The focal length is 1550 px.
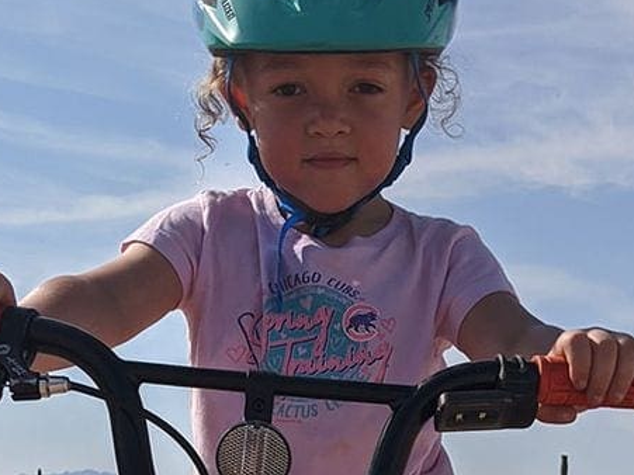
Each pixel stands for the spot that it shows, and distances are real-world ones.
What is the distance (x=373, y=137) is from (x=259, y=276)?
42 centimetres

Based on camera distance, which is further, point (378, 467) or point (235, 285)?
point (235, 285)

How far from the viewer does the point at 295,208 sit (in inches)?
143

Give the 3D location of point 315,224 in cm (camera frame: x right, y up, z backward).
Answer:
(0, 3, -365)

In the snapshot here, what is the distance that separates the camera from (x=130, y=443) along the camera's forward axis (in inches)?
88.3

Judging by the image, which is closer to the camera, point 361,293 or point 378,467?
point 378,467

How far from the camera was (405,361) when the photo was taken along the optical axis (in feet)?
11.5

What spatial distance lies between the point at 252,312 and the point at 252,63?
58cm

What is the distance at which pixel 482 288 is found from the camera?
3524 mm

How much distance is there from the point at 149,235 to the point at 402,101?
2.21 feet

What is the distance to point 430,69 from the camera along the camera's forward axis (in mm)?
3788

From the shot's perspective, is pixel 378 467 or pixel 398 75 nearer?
pixel 378 467

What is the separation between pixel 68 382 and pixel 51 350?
0.28ft

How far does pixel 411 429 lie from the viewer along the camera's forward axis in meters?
2.25

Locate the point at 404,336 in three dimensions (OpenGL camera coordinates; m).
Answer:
(0.20, -0.23, -3.53)

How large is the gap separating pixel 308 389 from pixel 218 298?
1423 mm

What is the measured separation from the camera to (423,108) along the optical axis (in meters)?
3.77

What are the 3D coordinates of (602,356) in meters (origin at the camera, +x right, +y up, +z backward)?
(0.45, -0.19, -2.45)

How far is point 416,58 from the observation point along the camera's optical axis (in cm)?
370

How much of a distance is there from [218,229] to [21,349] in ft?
4.44

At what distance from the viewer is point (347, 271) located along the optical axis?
3.62 metres
